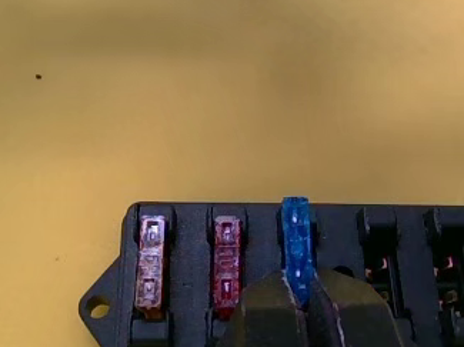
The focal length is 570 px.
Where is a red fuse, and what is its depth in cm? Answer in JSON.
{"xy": [226, 263], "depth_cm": 11.2}
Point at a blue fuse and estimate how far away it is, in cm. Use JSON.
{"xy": [296, 206], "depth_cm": 10.8}
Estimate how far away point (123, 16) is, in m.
0.177
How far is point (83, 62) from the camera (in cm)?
16.8
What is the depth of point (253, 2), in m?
0.186
